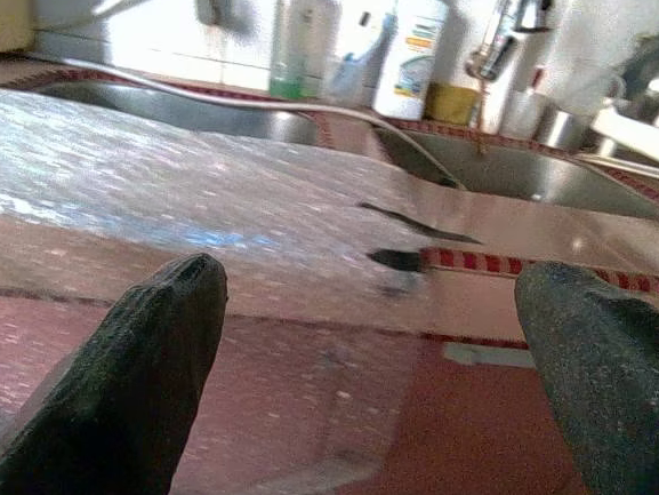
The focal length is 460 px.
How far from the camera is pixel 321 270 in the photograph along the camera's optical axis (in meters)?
0.326

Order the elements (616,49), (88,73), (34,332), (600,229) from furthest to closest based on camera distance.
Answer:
1. (616,49)
2. (88,73)
3. (600,229)
4. (34,332)

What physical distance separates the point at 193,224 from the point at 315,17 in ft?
1.788

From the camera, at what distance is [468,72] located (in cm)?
80.8

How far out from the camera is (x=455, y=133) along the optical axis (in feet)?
2.604

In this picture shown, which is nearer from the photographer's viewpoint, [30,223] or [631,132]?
[30,223]

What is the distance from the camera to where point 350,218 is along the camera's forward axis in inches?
13.46

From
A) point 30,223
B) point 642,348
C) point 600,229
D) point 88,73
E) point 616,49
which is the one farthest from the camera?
point 616,49

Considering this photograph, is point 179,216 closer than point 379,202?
Yes

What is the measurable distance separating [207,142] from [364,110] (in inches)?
16.52

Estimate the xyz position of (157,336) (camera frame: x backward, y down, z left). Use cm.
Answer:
(-6.9, 1.3, 2.6)

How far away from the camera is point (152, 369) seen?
66mm

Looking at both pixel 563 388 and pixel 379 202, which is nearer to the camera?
pixel 563 388

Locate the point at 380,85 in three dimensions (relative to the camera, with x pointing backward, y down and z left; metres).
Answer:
(-0.762, -0.271, -0.085)

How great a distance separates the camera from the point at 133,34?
744 millimetres

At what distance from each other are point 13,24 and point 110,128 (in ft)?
1.381

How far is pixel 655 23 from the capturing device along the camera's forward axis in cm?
79.2

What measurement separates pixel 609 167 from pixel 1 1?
0.932 meters

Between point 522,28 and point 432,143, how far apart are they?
0.221 m

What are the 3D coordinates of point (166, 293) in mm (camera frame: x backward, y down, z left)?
(-77, 8, 27)

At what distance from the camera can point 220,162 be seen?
0.368 meters

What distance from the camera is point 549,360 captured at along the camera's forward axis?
0.089 metres

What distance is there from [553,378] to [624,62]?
86.5 cm
